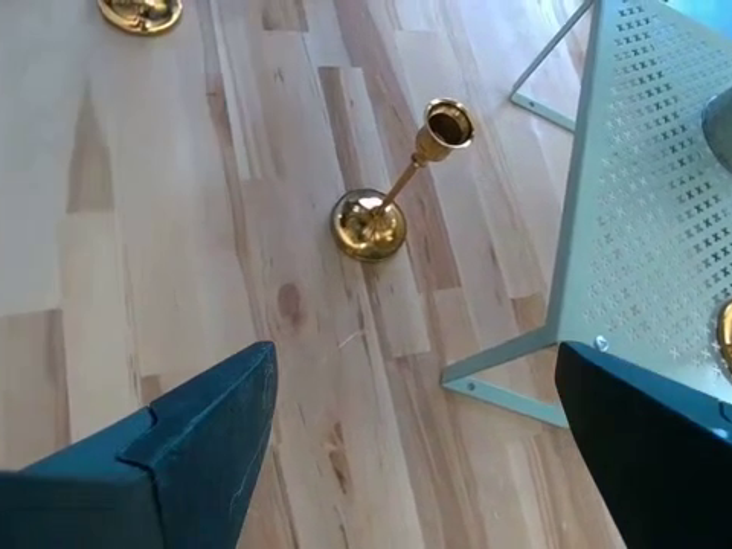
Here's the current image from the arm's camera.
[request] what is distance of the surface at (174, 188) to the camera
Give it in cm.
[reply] The camera is 39.3 cm from the surface at (174, 188).
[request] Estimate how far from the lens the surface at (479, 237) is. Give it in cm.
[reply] Approximately 46.0 cm.
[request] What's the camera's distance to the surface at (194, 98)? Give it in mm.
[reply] 421 mm, roughly.
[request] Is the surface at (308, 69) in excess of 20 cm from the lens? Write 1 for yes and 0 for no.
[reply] 1
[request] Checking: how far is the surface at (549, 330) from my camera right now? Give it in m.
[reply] Maybe 0.280 m.
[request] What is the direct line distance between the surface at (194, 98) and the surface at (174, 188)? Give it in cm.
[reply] The distance is about 8.7 cm.
